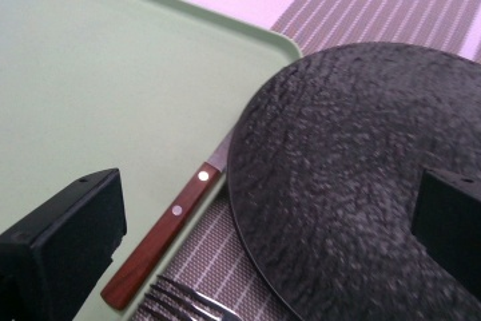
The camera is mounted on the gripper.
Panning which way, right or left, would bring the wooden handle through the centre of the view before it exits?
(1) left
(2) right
1
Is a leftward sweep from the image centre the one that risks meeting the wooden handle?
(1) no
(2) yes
2
